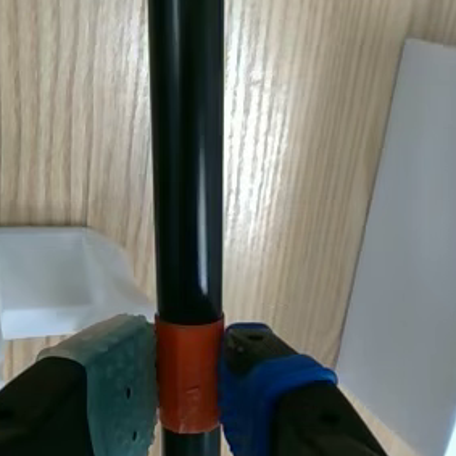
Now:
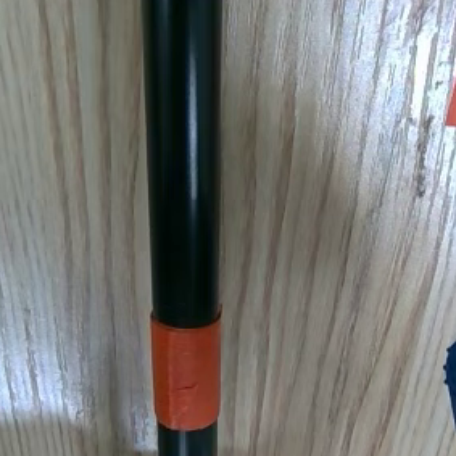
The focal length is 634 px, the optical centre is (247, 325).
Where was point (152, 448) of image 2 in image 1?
[8, 198]
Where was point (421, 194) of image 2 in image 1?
hidden
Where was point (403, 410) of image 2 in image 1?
hidden
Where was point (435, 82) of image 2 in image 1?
out of view
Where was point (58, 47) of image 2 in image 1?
out of view
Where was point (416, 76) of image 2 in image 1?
out of view
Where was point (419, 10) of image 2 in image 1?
out of view
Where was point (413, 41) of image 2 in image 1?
out of view
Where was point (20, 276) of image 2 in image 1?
out of view
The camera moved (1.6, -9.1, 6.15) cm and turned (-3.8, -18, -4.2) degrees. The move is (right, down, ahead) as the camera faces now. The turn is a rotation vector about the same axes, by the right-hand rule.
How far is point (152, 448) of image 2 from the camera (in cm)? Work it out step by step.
In image 1: (8, 198)
Lens distortion: small
Corrected for the turn = (8, 198) rotated by (3.8, 18, 4.2) degrees = (226, 153)
Parallax in y = 153 - 448 = -295 px
Pixels from centre = 153 - 325 = -172 px
Depth = (focal length * move down - pixels from centre * move ahead) / parallax = (634 * (-9.1) - (-172) * 6.15) / (-295) = (-5769.4 - (-1057.8)) / (-295) = -4711.6 / (-295) = 16.0 cm
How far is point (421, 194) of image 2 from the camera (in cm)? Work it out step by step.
In image 1: hidden, so can't triangulate
Estimated depth ~ 13.1 cm
